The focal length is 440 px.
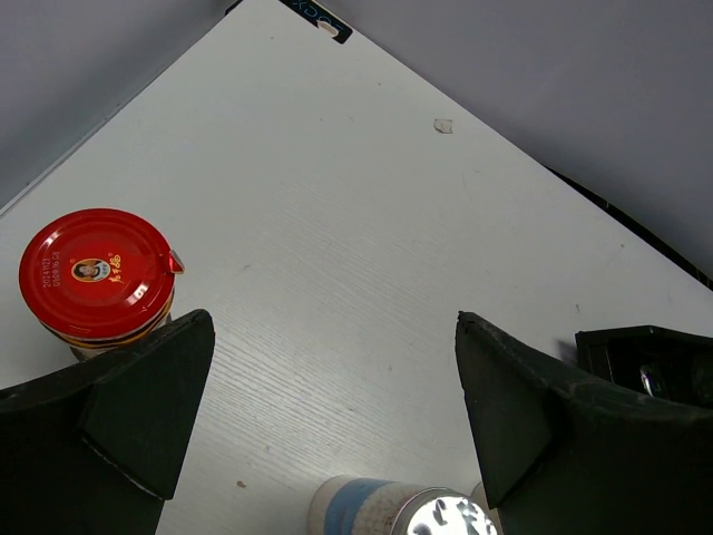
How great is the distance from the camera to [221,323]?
0.35 meters

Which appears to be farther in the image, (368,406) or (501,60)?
(501,60)

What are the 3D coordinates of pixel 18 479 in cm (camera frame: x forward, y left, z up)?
(6.4, 4.8, -3.1)

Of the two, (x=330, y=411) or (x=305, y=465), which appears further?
(x=330, y=411)

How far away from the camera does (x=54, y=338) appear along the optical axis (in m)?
0.30

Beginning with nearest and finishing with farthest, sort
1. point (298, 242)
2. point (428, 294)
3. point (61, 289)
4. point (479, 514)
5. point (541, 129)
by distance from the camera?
1. point (61, 289)
2. point (479, 514)
3. point (298, 242)
4. point (428, 294)
5. point (541, 129)

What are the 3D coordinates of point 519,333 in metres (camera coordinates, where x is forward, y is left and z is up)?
(0.458, -0.181, -0.065)

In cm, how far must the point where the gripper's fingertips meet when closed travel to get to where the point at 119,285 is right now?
11.6

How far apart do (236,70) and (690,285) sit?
65.0cm

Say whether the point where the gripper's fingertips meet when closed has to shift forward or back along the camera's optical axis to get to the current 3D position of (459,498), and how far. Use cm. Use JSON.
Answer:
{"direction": "forward", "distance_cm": 6.6}

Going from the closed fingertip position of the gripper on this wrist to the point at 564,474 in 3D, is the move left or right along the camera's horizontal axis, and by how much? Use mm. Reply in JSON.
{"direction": "right", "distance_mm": 42}

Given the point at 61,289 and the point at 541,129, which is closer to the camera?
the point at 61,289

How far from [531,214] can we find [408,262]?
19.9cm

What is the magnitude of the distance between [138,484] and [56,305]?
129mm

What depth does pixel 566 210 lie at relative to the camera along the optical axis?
559 mm

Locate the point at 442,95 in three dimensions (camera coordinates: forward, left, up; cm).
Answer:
(55.1, -12.0, 22.3)

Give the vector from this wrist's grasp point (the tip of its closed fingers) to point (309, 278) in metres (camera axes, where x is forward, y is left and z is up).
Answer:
(0.243, 0.029, 0.011)

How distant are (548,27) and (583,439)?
1.734ft

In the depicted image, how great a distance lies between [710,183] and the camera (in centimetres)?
54.5

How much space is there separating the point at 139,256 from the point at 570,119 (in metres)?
0.54

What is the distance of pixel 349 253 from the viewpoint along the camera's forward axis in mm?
417

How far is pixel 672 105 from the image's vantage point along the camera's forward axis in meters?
0.49

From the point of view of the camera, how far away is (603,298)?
52.6 cm

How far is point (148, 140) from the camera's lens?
1.255 feet

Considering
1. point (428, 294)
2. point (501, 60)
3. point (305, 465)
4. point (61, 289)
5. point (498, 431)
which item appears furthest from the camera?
point (501, 60)

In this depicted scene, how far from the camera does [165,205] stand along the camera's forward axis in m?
0.37

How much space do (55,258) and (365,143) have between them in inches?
13.48
